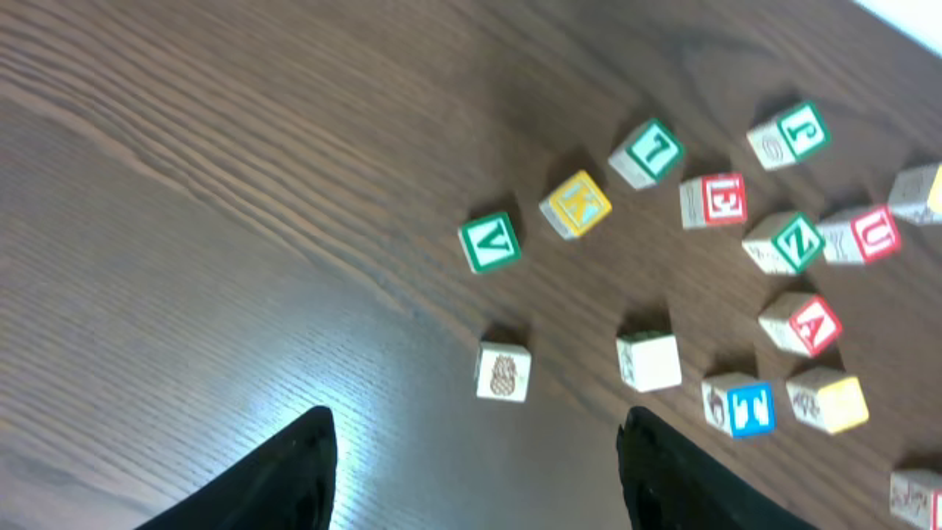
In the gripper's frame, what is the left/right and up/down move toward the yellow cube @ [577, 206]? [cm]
Move 6.4 cm to the right and 2.5 cm down.
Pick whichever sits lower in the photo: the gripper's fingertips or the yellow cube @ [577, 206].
In the photo, the gripper's fingertips appear lower than the yellow cube @ [577, 206].
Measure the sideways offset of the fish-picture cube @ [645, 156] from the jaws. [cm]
Roughly 10.7 cm to the right.
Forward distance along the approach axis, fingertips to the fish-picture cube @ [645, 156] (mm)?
About 228 mm, forward only.
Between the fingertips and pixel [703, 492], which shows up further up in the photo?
The fingertips are further up in the photo.
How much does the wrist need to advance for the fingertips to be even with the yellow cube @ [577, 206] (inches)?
Around 8.3 in forward.
